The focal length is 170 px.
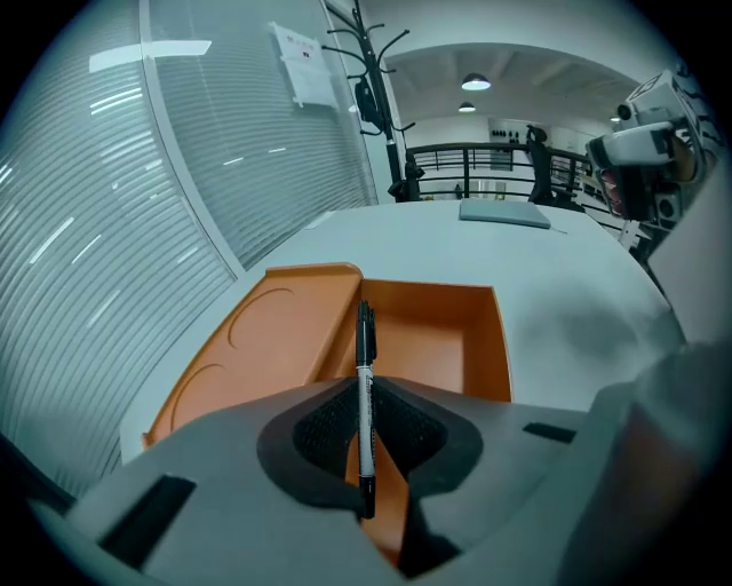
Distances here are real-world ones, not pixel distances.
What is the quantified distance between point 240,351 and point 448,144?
255.7cm

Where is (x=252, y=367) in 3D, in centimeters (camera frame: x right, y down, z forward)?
(-9.1, 6.0, 12.1)

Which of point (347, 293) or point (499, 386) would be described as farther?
point (347, 293)

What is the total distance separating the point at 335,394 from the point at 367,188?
125.0 cm

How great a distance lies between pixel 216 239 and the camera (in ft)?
1.216

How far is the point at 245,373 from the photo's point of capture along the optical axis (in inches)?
4.66

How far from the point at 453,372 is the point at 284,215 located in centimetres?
67.4

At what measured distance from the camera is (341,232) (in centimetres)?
48.1

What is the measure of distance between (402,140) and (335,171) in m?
0.388

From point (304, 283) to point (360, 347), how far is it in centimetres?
10.5

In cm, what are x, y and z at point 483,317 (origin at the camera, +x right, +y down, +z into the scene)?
(11.1, 2.2, 14.3)

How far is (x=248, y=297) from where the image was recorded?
198 mm

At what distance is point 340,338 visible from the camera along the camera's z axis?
0.141 m

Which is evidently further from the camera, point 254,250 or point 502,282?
point 254,250

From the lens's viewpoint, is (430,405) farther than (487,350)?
No

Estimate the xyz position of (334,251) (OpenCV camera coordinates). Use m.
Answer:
(-0.069, -0.102, 0.398)

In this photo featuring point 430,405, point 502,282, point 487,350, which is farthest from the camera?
point 502,282

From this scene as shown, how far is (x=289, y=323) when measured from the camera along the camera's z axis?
14.8 cm

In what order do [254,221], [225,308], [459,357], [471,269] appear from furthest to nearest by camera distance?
[254,221] > [225,308] > [471,269] > [459,357]

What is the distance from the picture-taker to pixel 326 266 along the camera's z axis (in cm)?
18.6

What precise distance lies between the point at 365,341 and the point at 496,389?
9.9cm

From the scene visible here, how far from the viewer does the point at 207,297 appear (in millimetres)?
381

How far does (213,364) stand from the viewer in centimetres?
12.9
